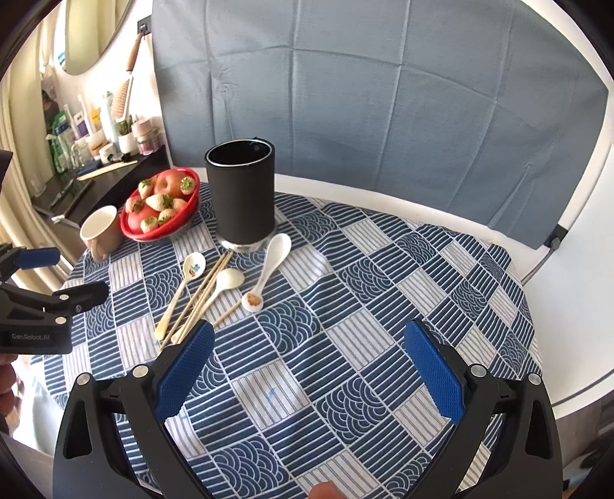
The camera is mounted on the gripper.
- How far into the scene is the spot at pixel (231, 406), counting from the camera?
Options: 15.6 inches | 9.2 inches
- 9.2 inches
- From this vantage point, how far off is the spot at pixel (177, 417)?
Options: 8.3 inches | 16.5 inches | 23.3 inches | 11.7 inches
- 8.3 inches
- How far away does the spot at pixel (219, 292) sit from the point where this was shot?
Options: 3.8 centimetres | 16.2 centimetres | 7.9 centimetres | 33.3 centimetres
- 33.3 centimetres
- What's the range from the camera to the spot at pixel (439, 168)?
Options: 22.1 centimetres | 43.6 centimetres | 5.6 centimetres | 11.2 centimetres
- 43.6 centimetres
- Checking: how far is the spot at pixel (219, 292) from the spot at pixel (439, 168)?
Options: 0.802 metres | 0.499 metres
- 0.499 metres
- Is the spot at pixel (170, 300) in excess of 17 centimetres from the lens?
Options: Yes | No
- Yes
